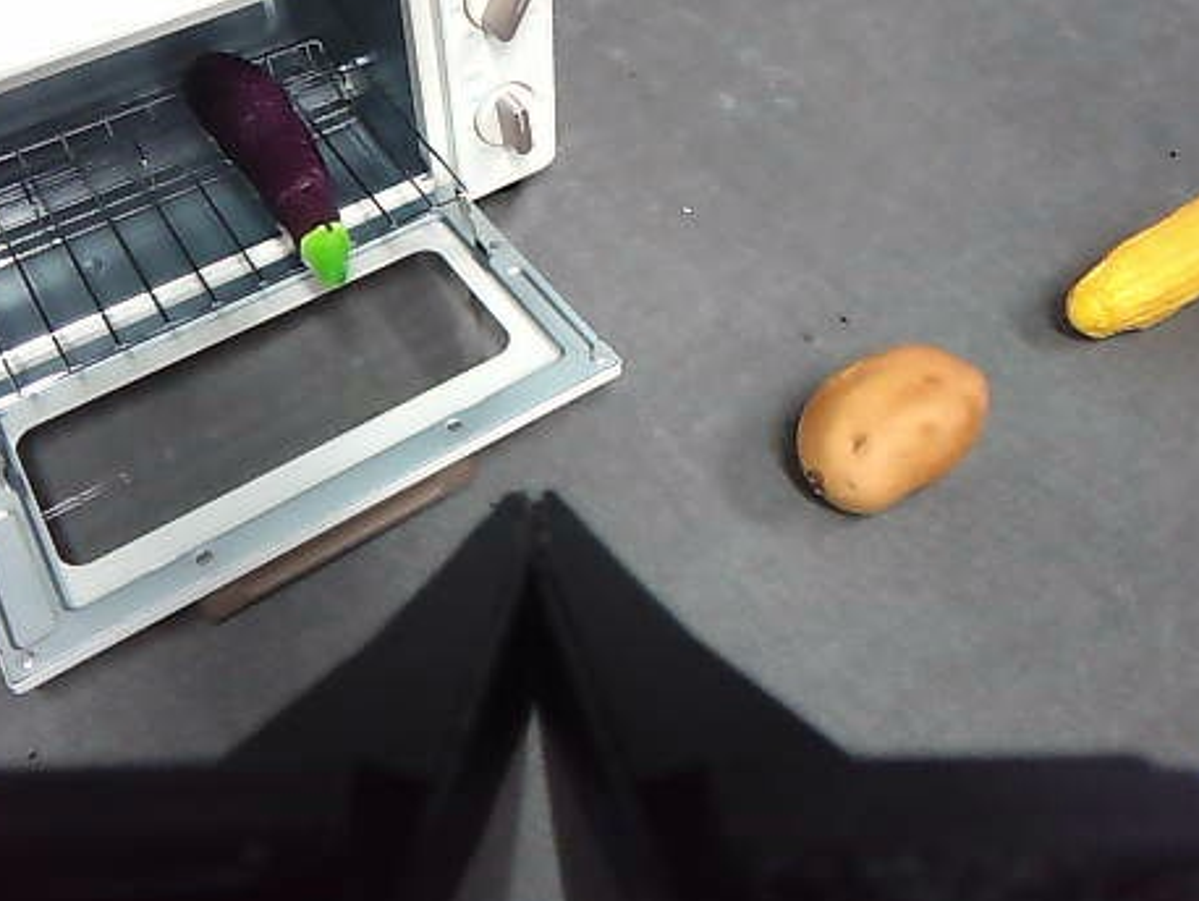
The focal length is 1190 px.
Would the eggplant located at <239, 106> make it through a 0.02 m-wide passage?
No
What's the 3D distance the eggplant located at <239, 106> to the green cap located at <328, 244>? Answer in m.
0.094 m
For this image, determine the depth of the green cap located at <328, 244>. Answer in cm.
54.4 cm
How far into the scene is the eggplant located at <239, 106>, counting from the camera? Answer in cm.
58.2 cm
